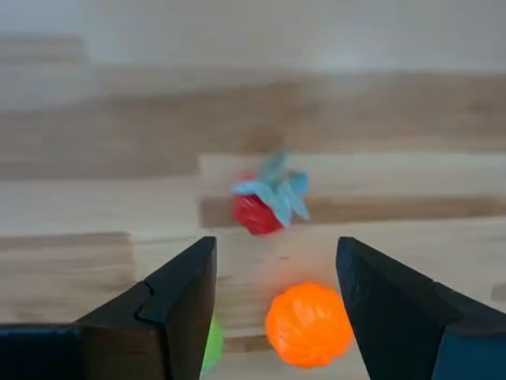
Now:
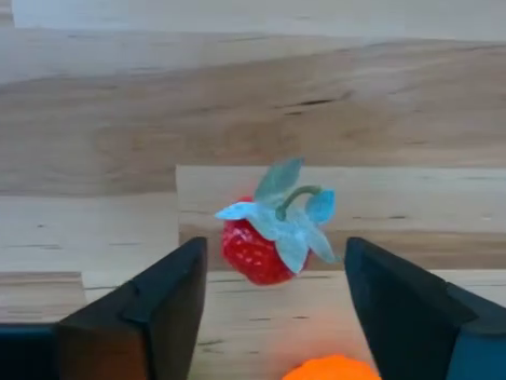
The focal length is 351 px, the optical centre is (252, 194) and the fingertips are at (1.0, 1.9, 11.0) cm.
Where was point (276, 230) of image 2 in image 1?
[271, 200]
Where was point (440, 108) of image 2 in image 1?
[379, 114]
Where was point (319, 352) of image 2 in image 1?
[297, 281]
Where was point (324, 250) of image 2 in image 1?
[302, 211]
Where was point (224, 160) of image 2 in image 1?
[232, 152]
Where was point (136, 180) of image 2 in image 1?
[170, 167]
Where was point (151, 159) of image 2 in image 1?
[181, 152]
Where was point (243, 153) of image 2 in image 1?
[245, 147]
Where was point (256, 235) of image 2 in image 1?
[258, 203]
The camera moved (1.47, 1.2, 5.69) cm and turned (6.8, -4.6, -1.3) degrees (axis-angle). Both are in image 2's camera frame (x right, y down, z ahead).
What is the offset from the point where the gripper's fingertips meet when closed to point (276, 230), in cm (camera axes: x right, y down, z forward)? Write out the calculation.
Same point in image 1: (271, 200)
Lens distortion: small
Corrected for the turn = (271, 200) rotated by (-6.8, 4.6, 1.3) degrees = (299, 243)
Shift in x = 299 - 276 = 23 px
Pixels from centre = 299 - 252 = 47 px
Depth = (focal length * move right - pixels from centre * move ahead) / shift = (351 * 1.47 - 47 * 5.69) / 23 = (515.97 - 267.43) / 23 = 248.54 / 23 = 10.8 cm
Right of the camera = (x - centre x) * depth / focal length = (276 - 252) * 10.8 / 351 = 0.7 cm
Down from the camera = (y - centre y) * depth / focal length = (230 - 194) * 10.8 / 351 = 1.1 cm
From the fingertips = (right, down, depth) - fingertips = (0.7, 1.1, 10.8) - (1.0, 1.9, 11.0) = (-0.3, -0.8, -0.2) cm
Is that point where the fingertips would close? yes
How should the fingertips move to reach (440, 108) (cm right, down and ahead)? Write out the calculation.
Same point in image 1: (379, 114)
Lens distortion: small
Corrected for the turn = (379, 114) rotated by (-6.8, 4.6, 1.3) degrees = (410, 158)
Shift in y = 158 - 108 = 50 px
Pixels from centre = 158 - 194 = -36 px
Depth = (focal length * move down - pixels from centre * move ahead) / shift = (351 * 1.2 - (-36) * 5.69) / 50 = (421.2 - (-204.84)) / 50 = 626.04 / 50 = 12.5 cm
Right of the camera = (x - centre x) * depth / focal length = (440 - 252) * 12.5 / 351 = 6.7 cm
Down from the camera = (y - centre y) * depth / focal length = (108 - 194) * 12.5 / 351 = -3.1 cm
From the fingertips = (right, down, depth) - fingertips = (6.7, -3.1, 12.5) - (1.0, 1.9, 11.0) = (5.7, -5.0, 1.5) cm
Is that point where the fingertips would close? no
